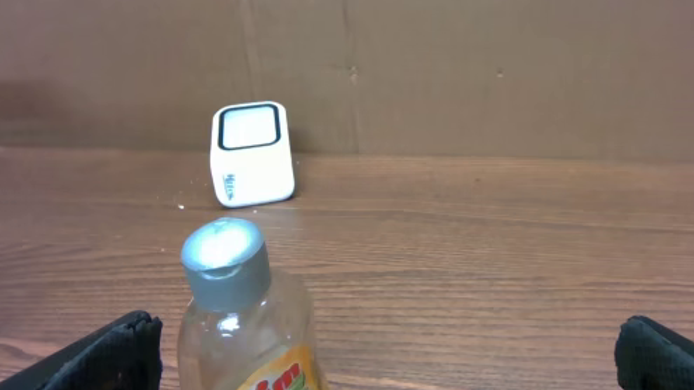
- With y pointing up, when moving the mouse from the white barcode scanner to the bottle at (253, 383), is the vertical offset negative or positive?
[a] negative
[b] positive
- a
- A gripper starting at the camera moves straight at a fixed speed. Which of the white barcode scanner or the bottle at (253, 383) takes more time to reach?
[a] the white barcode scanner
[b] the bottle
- a
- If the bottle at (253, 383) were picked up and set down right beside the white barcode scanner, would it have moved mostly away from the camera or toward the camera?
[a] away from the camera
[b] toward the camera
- a
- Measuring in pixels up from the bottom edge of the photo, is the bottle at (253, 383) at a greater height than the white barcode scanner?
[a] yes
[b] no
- b
